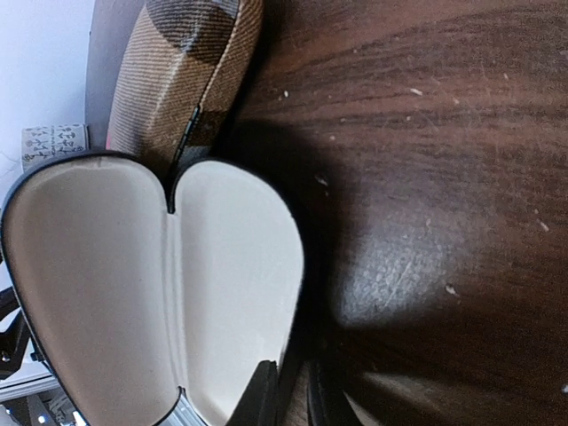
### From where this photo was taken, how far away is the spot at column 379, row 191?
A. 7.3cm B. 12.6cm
A

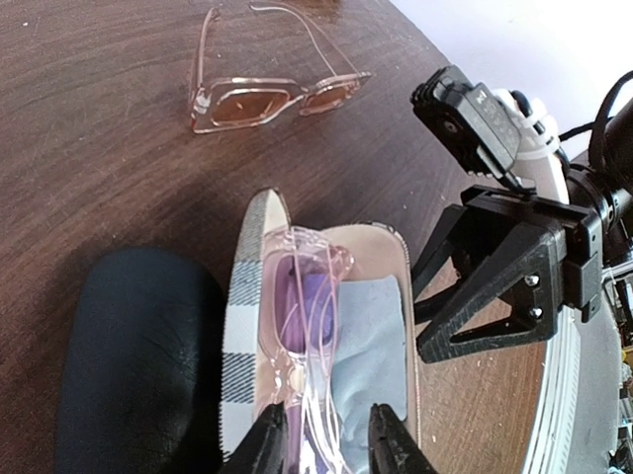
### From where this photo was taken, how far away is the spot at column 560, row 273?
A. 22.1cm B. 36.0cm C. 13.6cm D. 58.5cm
C

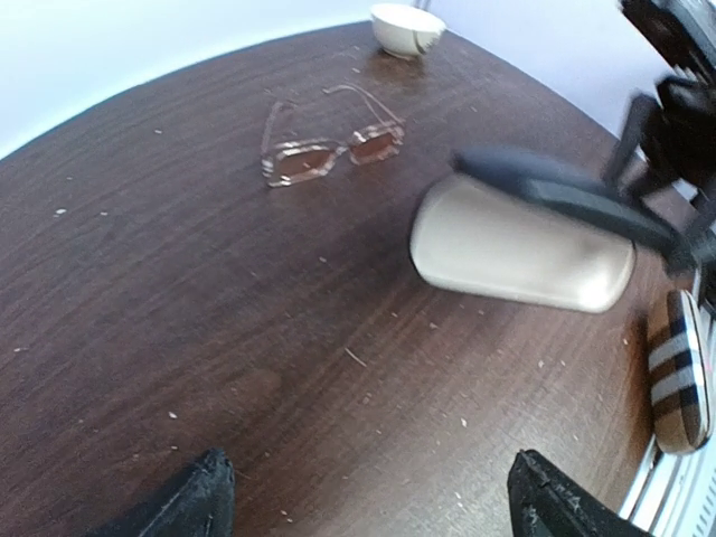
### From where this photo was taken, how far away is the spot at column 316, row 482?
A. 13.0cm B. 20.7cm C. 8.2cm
B

